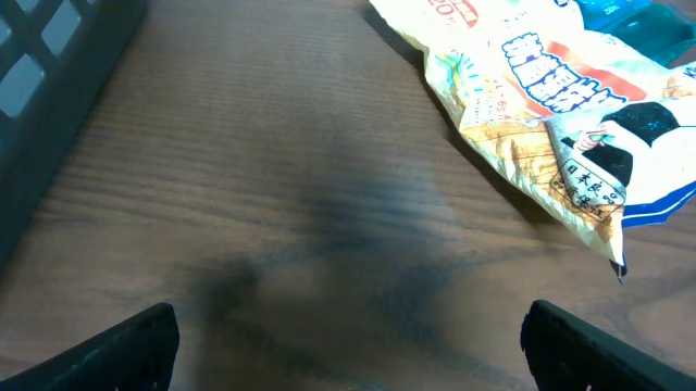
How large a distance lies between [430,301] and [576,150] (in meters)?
0.09

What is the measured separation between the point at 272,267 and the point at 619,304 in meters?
0.17

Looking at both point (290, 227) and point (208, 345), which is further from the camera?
point (290, 227)

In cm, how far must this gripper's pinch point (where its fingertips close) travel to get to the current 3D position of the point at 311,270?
7.5

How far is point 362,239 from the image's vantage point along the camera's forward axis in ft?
0.58

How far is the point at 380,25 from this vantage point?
0.25 m

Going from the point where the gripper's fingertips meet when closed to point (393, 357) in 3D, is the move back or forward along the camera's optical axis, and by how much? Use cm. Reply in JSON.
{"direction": "forward", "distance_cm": 6.0}

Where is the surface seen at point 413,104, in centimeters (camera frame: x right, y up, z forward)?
(3.9, 5.7, 21.8)

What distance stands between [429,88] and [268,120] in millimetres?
103

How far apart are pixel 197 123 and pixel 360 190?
99mm

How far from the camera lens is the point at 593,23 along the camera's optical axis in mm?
227

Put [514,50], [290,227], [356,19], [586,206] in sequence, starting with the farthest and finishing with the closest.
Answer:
[356,19] > [514,50] > [290,227] > [586,206]

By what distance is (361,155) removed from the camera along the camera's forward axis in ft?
0.65

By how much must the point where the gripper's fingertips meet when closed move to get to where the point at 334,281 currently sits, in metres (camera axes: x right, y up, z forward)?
(-0.007, -0.007, 0.072)

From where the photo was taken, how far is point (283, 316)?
0.16m

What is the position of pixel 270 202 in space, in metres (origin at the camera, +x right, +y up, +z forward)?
(-0.041, -0.003, 0.181)

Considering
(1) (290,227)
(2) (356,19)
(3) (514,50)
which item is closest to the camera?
(1) (290,227)

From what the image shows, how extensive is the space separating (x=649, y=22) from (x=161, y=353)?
31.8 cm

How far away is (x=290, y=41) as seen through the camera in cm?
23.2

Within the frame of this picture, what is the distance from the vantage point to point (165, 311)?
0.09 m

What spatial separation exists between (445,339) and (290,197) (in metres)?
0.10

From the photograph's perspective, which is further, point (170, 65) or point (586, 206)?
point (170, 65)

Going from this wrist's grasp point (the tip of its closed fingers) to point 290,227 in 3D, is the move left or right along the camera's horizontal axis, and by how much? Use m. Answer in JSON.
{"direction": "left", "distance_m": 0.029}

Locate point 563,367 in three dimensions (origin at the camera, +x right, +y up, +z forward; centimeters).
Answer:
(4.6, -3.7, 7.5)

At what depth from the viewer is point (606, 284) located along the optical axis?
0.589 ft

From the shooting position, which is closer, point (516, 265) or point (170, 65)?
point (516, 265)

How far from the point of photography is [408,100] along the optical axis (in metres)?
0.22
